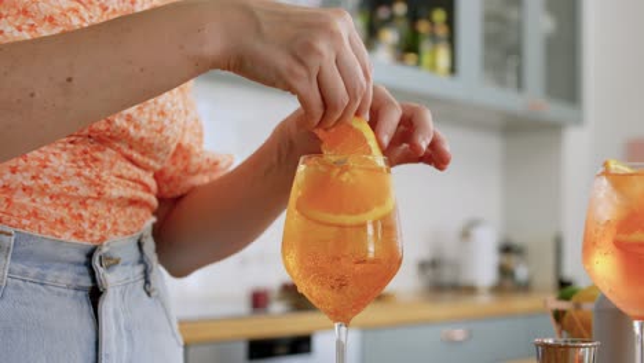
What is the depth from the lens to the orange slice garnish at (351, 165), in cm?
68.7
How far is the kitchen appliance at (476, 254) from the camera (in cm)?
338.5
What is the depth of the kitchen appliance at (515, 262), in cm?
356.1
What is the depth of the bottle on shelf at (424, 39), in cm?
310.2
